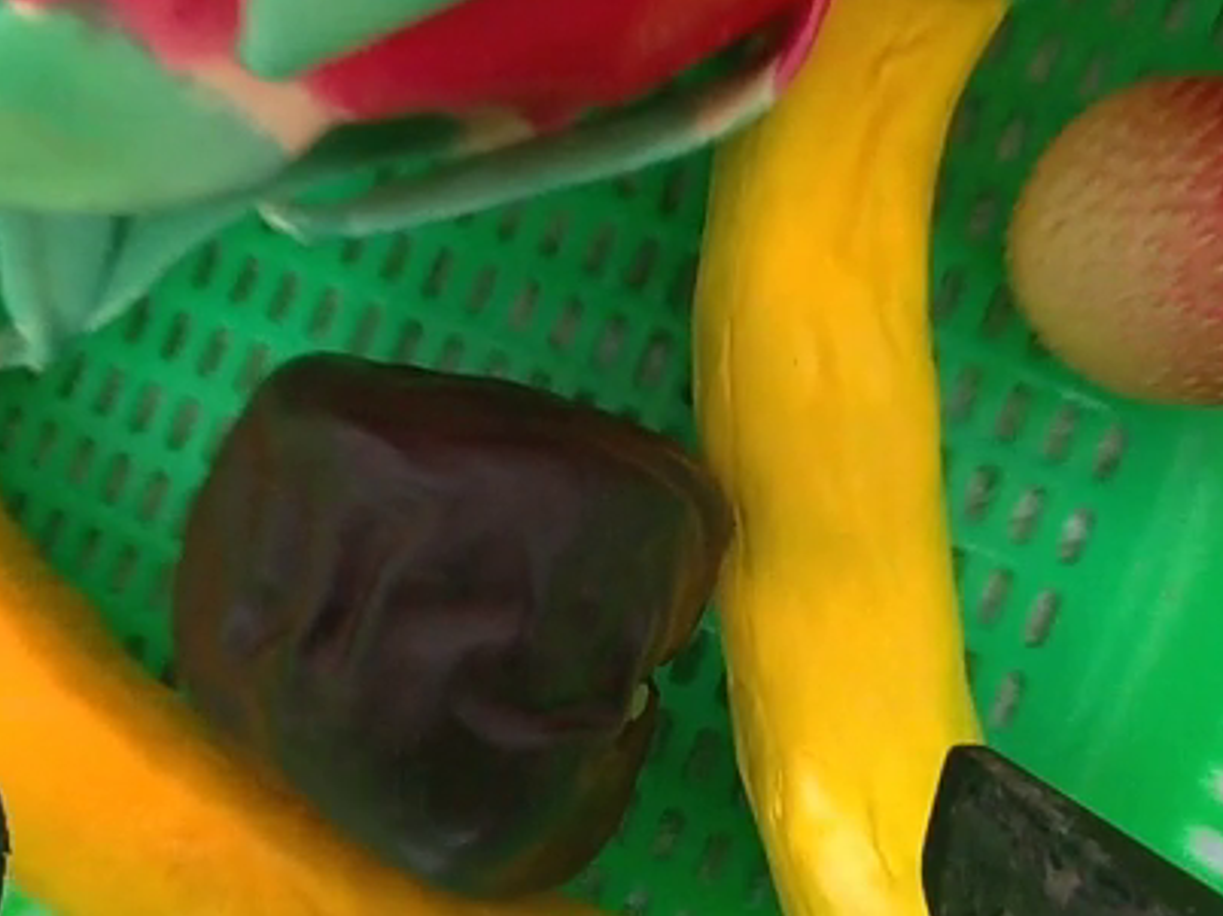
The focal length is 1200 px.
Query: To push the dark maroon fruit located at (448, 655) closer to the pink lychee, which way in the camera image should the gripper shove it, left or right?
Result: right
Query: If a reach ended at the pink lychee instead of the dark maroon fruit located at (448, 655), which way must the arm go to fix it, left or right?
Result: left
